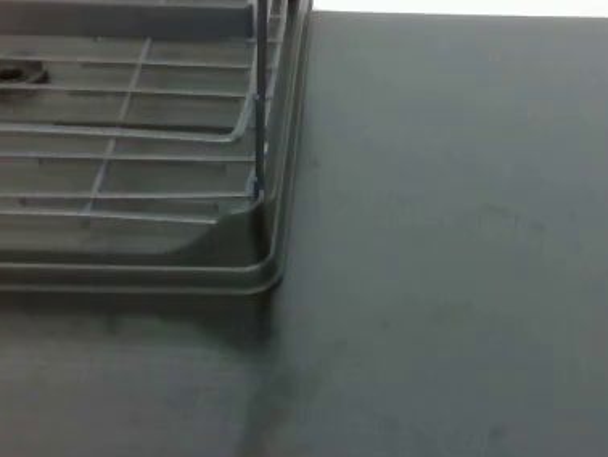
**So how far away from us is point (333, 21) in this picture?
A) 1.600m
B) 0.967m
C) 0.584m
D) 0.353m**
C) 0.584m

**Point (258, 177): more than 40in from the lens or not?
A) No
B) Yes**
A) No

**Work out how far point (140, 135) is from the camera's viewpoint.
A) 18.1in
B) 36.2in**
A) 18.1in

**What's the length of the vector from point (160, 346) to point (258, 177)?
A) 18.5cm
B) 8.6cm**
B) 8.6cm

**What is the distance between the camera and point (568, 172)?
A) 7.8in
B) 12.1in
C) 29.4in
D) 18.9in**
D) 18.9in

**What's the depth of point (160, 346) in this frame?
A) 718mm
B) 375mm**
B) 375mm

